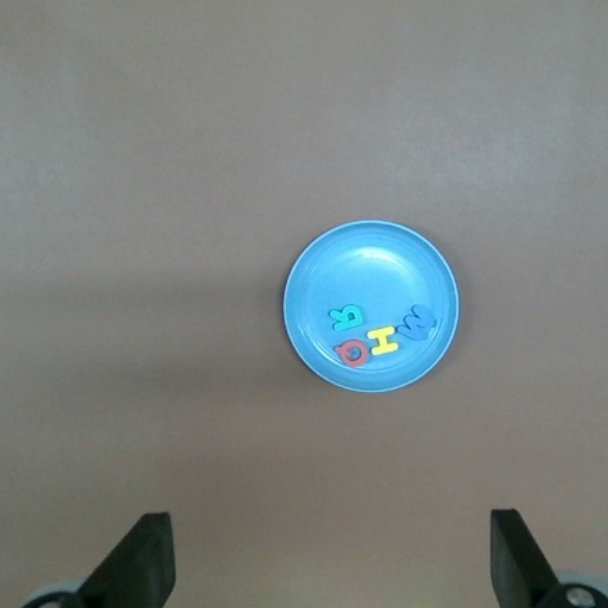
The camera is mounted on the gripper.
the blue plate at x=370, y=290, width
[a] 0.41 metres
[b] 0.20 metres
b
Guess how far the small blue toy letter at x=347, y=318 is from the lens.
[a] 2.13 metres
[b] 0.34 metres
[c] 1.16 metres
[d] 0.63 metres
d
what is distance of the blue plate at x=370, y=290 to the camera
[a] 0.62 metres
[b] 3.00 metres
[c] 1.37 metres
[d] 0.28 metres
a
